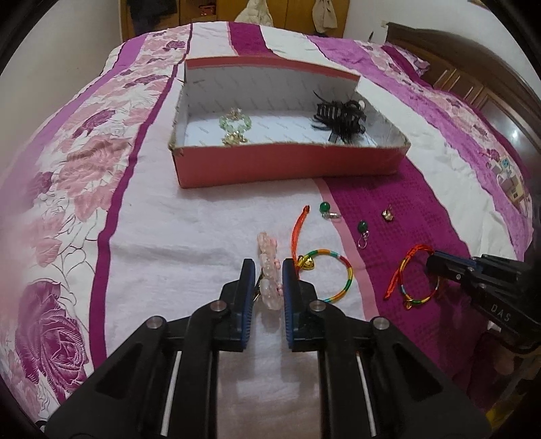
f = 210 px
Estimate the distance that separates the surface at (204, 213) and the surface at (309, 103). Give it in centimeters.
25.5 cm

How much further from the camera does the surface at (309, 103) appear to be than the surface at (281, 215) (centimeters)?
12.5 cm

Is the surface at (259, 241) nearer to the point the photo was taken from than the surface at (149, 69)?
Yes

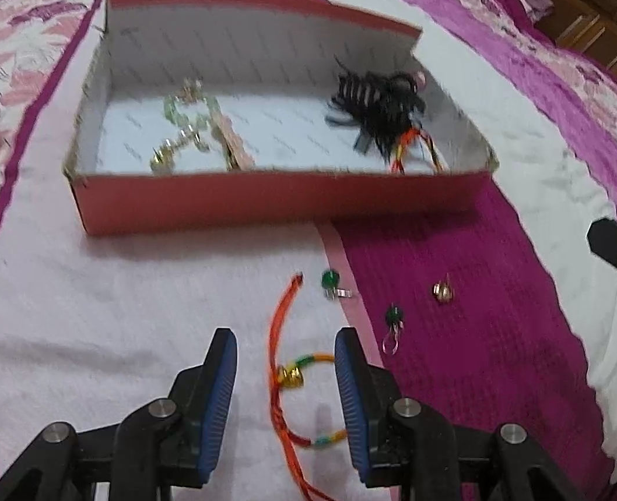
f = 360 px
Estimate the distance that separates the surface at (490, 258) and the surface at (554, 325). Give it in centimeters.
7.4 cm

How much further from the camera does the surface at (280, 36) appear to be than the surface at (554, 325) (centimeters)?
4.2 cm

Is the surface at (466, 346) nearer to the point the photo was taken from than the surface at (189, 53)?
Yes

